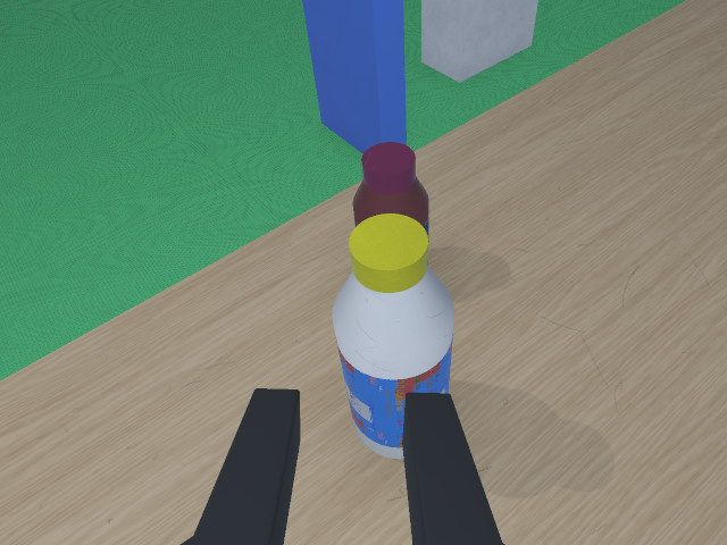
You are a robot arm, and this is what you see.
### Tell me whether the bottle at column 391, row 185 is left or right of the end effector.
right

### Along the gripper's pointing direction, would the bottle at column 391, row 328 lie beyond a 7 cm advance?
yes

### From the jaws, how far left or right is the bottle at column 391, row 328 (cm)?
right 1.3 cm

